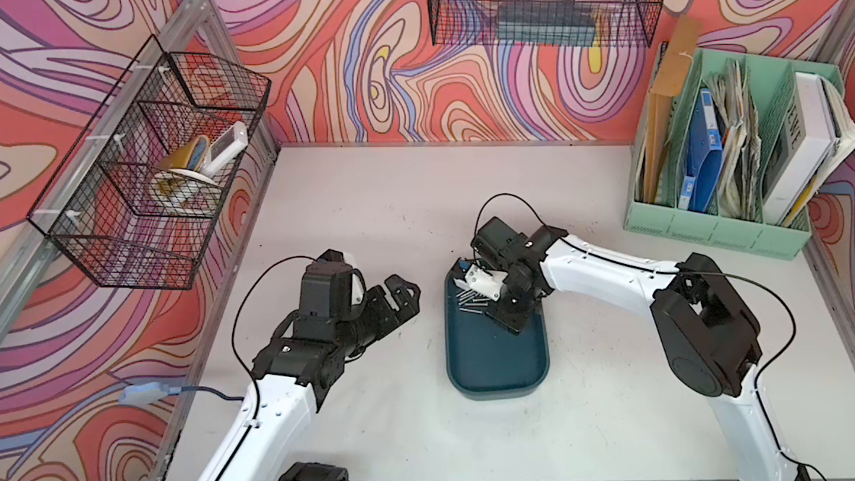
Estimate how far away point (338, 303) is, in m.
0.65
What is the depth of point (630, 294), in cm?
59.1
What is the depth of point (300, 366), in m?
0.57
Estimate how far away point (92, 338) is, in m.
0.73
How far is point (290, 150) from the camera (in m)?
1.25
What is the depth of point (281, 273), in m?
0.74
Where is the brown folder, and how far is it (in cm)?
(675, 66), 87.9 cm
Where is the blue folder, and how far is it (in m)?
(708, 150), 0.919 m
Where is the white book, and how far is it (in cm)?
(822, 129), 88.4 cm
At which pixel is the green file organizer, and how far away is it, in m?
(709, 150), 0.919 m
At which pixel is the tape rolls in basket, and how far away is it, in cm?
(201, 158), 77.0 cm
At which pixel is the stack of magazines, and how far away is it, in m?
(741, 171), 0.944 m
